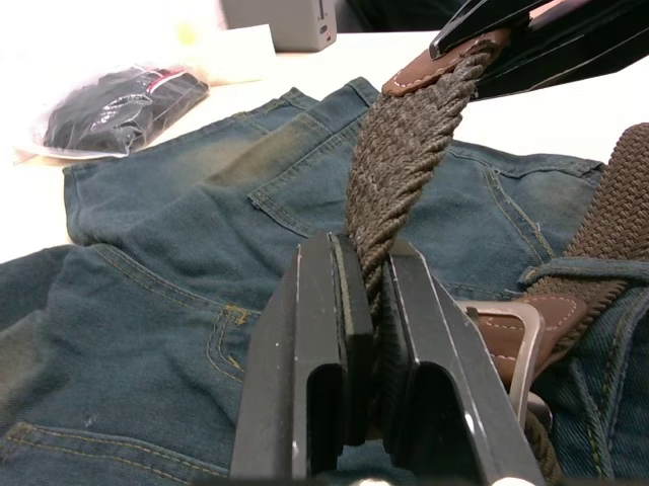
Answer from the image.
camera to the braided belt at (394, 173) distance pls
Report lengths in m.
0.077 meters.

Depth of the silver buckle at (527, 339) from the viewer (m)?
0.111 meters.

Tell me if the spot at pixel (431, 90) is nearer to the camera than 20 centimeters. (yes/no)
Yes.

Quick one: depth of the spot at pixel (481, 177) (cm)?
30.4 centimeters.

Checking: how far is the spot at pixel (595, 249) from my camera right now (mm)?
173 millimeters.

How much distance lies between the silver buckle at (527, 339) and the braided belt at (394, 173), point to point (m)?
0.071 meters.

